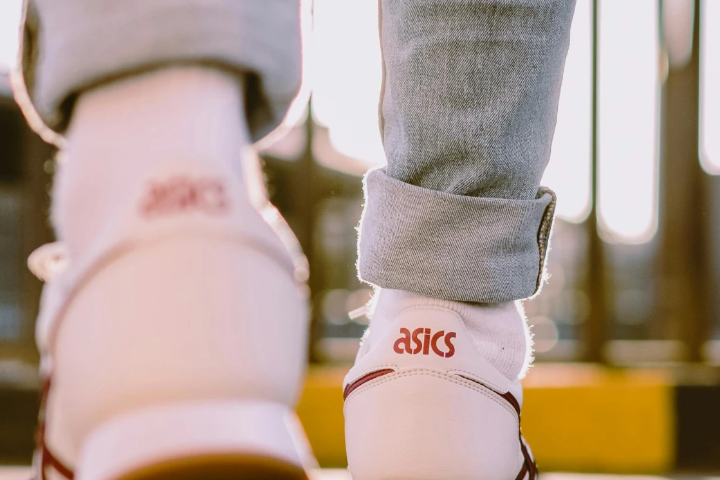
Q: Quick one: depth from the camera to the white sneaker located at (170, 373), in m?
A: About 0.485 metres.
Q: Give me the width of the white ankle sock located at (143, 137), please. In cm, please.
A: Close to 8.7 centimetres.
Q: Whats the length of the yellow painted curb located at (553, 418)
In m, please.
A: Around 0.390 metres, longest side.
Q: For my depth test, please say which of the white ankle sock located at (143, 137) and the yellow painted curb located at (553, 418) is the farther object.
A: The yellow painted curb is the farther one.
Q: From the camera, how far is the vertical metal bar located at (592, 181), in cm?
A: Somewhere near 154.7 centimetres.
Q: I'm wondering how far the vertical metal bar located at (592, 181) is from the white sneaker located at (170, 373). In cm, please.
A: Estimated: 113.3 centimetres.
